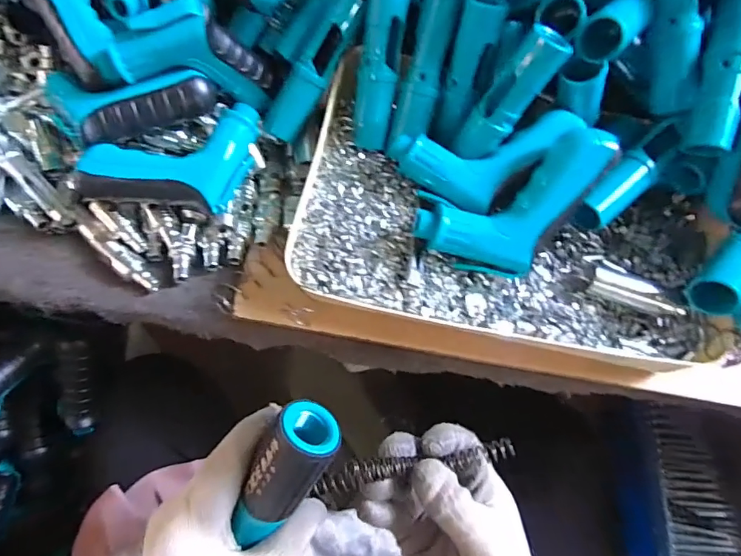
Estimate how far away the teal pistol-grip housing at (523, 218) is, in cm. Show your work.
Edges: (427, 247), (620, 146)
Physical size ≈ 15.2 cm
Size in the image = √((620 - 427)² + (247 - 146)²) = 218 px
Focal length ≈ 480 px
Distance = focal length · physical size / size in the image = 480 · 15.2 / 218 = 33.5 cm
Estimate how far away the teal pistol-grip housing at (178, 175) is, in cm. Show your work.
Edges: (77, 189), (259, 135)
Physical size ≈ 14.8 cm
Size in the image = √((259 - 77)² + (189 - 135)²) = 190 px
Distance = focal length · physical size / size in the image = 480 · 14.8 / 190 = 37.4 cm
